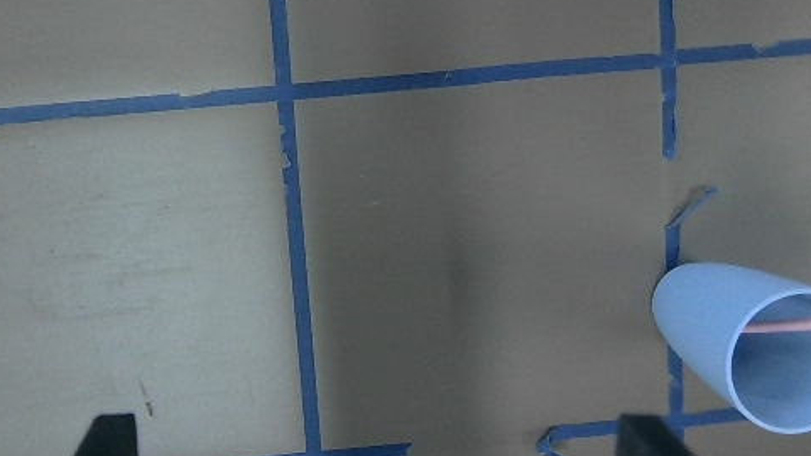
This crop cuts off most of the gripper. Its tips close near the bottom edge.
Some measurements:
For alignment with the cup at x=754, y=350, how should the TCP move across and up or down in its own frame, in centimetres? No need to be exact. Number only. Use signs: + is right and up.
26, -10
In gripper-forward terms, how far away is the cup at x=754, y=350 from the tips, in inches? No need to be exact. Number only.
12
